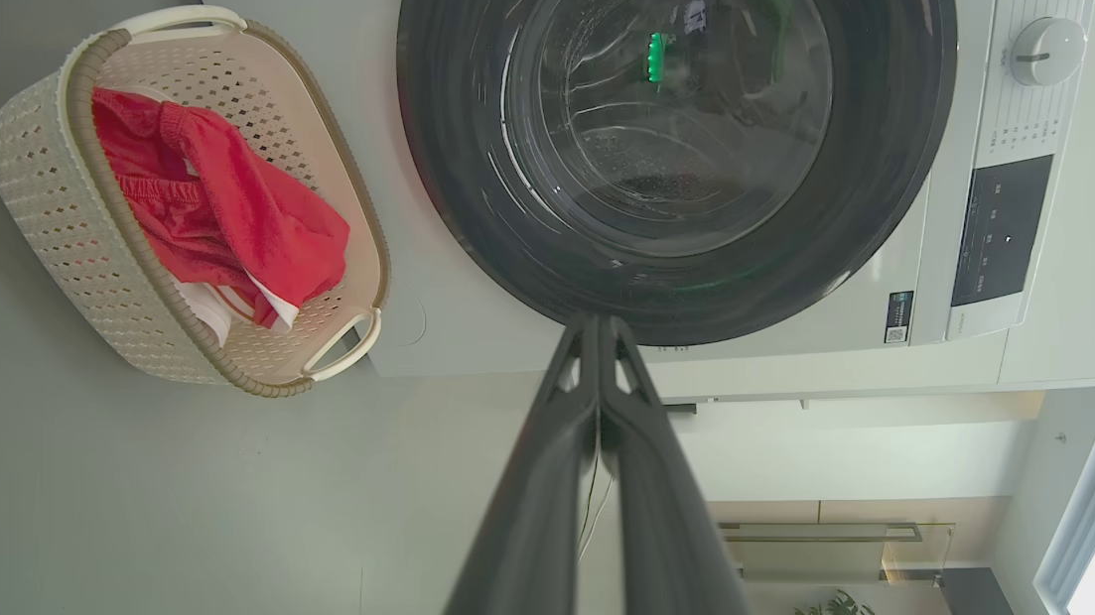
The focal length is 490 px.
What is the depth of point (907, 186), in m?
0.43
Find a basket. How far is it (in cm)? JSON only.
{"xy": [222, 65], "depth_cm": 39.6}
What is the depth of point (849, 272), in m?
0.47
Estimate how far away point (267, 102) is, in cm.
42.9
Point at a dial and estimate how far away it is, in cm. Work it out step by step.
Pixel: (1047, 51)
Edges: (1012, 52), (1083, 52)
Span in the image = 1083 - 1012 = 71 px
True span ≈ 5.5 cm
Distance = focal length · true span / span in the image = 490 · 5.5 / 71 = 38.0 cm
